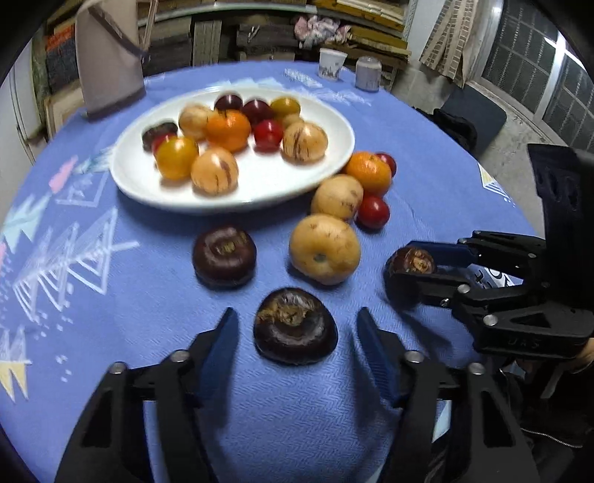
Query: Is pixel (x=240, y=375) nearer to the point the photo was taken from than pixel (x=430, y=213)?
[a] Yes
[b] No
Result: a
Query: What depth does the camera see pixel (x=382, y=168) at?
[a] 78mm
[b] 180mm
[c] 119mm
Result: b
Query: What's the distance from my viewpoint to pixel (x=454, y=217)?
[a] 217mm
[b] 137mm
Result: a
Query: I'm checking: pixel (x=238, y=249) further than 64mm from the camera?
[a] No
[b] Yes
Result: b
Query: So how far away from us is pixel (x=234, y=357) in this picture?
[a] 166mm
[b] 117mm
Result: b
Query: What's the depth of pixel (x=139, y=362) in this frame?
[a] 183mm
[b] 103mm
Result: b
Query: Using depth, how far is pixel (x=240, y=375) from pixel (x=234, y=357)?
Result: 11mm
